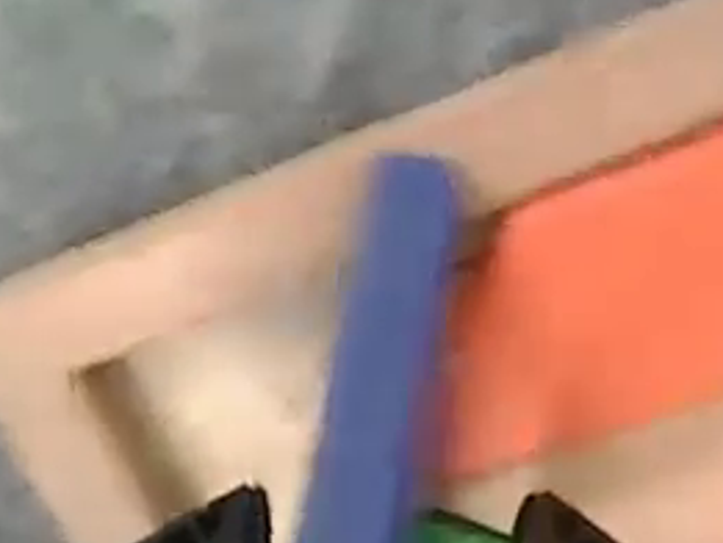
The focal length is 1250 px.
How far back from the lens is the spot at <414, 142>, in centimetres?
12.7
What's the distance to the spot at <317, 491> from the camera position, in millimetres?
113
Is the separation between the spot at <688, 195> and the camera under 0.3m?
yep
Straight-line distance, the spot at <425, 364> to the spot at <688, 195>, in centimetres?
3.1
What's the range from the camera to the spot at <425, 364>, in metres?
0.118
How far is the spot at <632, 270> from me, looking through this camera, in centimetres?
12.5
